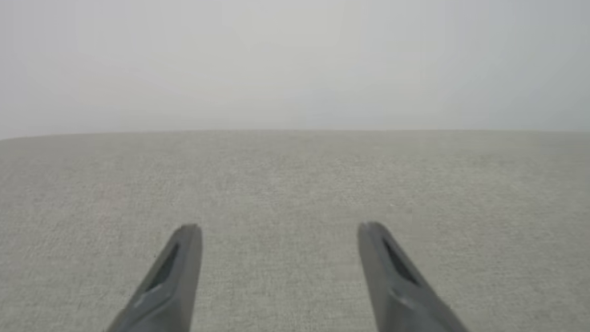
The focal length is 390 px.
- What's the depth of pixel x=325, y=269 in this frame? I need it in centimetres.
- ~25.7 cm
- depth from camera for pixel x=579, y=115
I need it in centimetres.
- ~73.2 cm
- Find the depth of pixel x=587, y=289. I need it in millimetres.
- ~252 mm
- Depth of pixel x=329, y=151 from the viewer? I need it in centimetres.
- ~40.0 cm
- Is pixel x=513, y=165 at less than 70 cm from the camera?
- yep
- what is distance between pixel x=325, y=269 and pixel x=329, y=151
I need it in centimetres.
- ~16.6 cm
